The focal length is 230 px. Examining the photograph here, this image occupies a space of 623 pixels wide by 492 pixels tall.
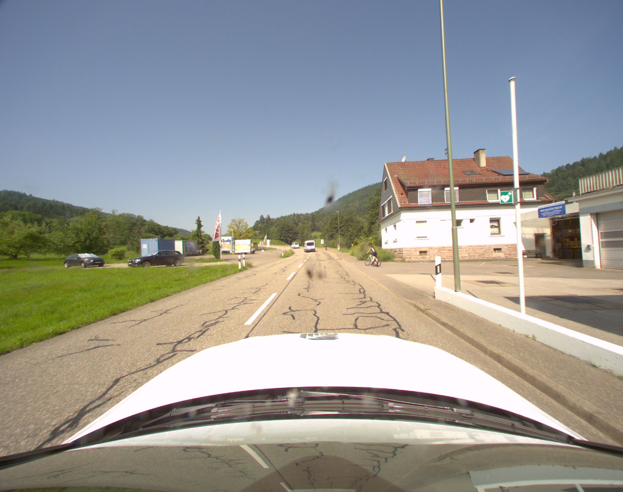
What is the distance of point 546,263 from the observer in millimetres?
15767

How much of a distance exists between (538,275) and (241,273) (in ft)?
50.2

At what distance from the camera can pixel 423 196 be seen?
21.4 m

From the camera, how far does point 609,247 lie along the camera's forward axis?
40.6 ft

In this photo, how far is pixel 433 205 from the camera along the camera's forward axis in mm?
20834

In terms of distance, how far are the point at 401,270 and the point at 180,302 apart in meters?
11.3

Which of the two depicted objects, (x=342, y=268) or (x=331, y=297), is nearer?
(x=331, y=297)

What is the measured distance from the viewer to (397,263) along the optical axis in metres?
17.9

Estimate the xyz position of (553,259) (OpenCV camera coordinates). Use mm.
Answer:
(19133, 1161, 18750)

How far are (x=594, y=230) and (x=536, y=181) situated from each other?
394 inches

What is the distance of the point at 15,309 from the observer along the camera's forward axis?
280 inches

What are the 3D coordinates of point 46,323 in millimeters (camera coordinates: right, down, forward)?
(-7194, 2088, 6236)

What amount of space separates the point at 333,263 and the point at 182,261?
15784 mm

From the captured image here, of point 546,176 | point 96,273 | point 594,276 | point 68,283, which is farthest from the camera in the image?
point 546,176

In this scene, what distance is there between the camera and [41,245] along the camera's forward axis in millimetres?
32559

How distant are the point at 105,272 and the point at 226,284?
14.2m

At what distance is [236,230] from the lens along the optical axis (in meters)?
72.7

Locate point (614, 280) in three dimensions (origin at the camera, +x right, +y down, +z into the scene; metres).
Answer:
(11.10, 1.32, 8.65)

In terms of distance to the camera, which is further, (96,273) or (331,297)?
(96,273)

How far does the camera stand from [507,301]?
20.0 ft

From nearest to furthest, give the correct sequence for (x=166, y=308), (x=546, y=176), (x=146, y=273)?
(x=166, y=308), (x=146, y=273), (x=546, y=176)

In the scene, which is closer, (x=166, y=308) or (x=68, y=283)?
(x=166, y=308)

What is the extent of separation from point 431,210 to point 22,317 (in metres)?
24.3
